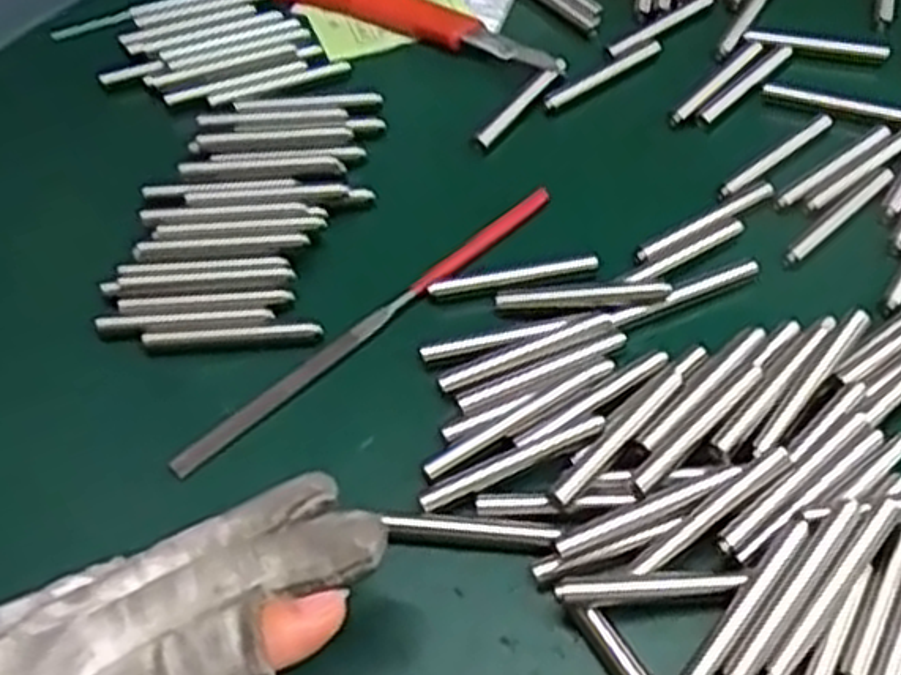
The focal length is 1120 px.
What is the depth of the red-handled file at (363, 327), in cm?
37.9
